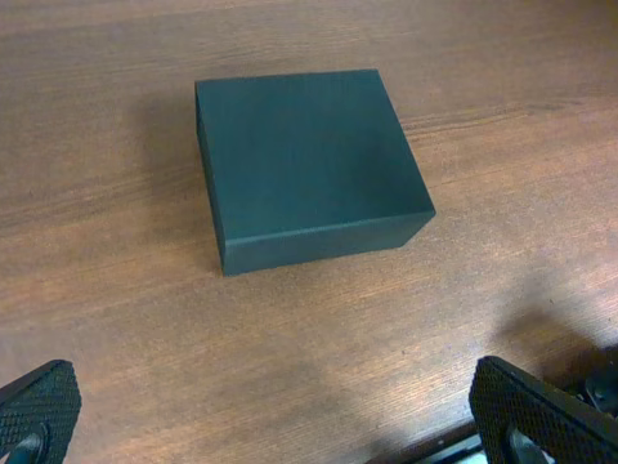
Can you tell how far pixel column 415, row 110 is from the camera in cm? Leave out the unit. 57
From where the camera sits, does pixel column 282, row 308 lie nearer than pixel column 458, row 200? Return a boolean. true
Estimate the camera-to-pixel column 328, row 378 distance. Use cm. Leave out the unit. 40
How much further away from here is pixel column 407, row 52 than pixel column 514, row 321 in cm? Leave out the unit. 15
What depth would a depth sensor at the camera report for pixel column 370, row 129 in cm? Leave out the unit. 43
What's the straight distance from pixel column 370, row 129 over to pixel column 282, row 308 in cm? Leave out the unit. 20
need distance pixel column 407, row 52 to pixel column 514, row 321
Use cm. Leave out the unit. 40
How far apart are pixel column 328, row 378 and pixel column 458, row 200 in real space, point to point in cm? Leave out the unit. 27
